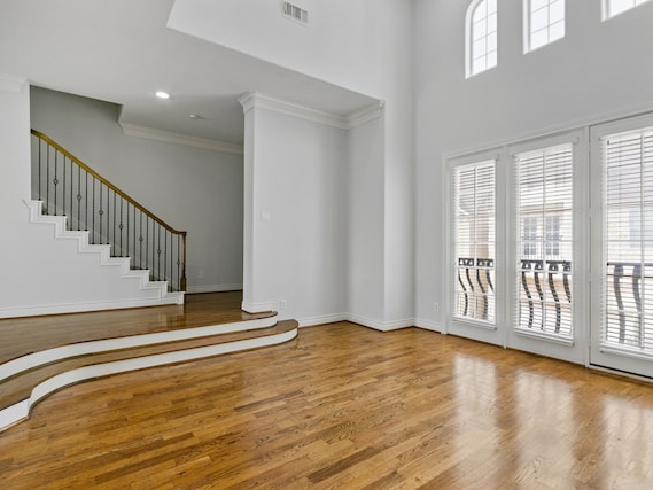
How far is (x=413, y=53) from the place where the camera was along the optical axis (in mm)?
5614

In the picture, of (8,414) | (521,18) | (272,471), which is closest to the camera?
(272,471)

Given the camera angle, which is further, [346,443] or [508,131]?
[508,131]

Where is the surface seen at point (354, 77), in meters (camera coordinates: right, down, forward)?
(0.37, -2.24, 4.91)

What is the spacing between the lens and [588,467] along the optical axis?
2.02 m

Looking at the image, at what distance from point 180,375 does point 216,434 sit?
128 cm

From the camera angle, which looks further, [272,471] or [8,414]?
[8,414]

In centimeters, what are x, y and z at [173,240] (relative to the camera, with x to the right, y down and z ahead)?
(-292, -9, 708)

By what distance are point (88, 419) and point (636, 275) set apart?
4676 millimetres

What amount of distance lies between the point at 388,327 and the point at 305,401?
2.57 metres

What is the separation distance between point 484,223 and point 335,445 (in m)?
3.41

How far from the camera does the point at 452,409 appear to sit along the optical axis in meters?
2.76

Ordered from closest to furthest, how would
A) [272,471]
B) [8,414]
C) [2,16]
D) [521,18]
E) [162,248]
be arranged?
[272,471], [8,414], [2,16], [521,18], [162,248]

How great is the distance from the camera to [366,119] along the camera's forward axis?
555cm

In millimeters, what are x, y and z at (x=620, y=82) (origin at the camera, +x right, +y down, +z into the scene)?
(2809, -1558, 3473)

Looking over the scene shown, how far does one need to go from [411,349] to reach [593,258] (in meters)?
2.12

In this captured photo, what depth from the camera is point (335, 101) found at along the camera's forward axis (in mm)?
5252

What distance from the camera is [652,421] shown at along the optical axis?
255 centimetres

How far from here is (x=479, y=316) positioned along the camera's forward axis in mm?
4656

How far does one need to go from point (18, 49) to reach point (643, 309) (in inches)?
268

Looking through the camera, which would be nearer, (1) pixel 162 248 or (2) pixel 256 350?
(2) pixel 256 350

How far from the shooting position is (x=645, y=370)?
3291mm

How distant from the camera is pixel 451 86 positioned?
5049 mm
